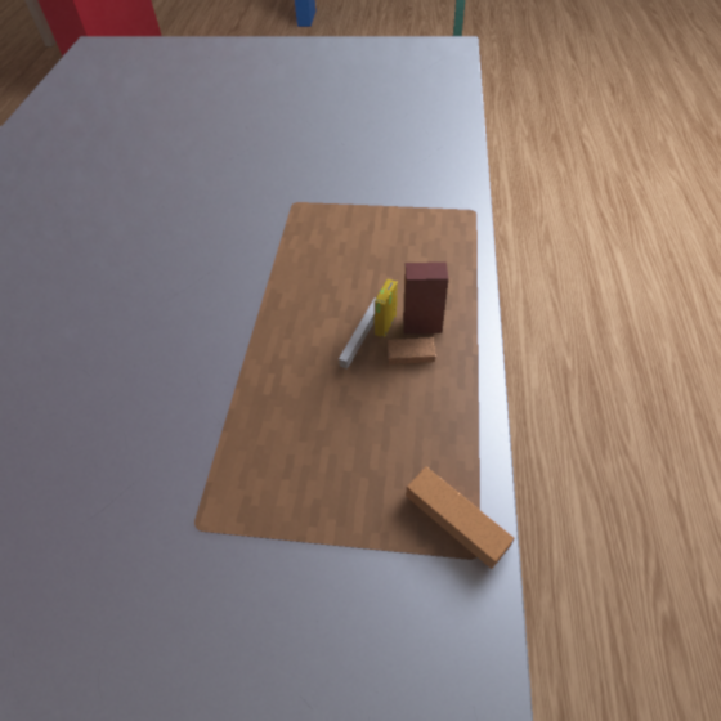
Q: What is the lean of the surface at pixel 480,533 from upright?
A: 90 degrees.
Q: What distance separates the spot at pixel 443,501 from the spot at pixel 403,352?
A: 22 centimetres.
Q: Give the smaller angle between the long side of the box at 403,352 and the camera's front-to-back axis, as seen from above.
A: 89 degrees.
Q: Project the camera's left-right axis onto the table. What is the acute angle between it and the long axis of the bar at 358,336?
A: 66 degrees.
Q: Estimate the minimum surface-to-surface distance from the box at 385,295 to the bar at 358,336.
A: 1 centimetre.
